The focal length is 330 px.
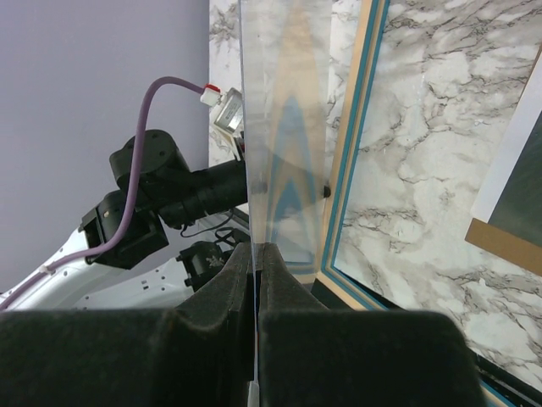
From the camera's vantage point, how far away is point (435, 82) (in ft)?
1.045

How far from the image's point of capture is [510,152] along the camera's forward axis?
0.888 ft

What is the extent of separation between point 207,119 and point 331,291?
52.7 centimetres

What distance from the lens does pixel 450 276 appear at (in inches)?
13.12

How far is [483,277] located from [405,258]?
83 mm

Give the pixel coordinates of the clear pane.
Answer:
(284, 128)

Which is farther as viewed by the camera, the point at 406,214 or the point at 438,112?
the point at 406,214

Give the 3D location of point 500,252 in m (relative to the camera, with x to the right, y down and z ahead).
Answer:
(0.199, 0.041, 0.287)

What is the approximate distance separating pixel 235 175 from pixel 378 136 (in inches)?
6.75

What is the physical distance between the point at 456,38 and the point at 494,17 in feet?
0.105

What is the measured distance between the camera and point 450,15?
299mm

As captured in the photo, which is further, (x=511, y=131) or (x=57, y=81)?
(x=57, y=81)

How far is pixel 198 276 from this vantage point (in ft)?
1.768

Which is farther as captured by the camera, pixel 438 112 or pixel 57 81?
pixel 57 81

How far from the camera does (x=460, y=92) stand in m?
0.301

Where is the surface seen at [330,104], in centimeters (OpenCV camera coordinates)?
(7.6, -13.2, 43.7)

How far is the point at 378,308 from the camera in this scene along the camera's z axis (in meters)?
0.407

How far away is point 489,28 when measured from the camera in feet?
0.904
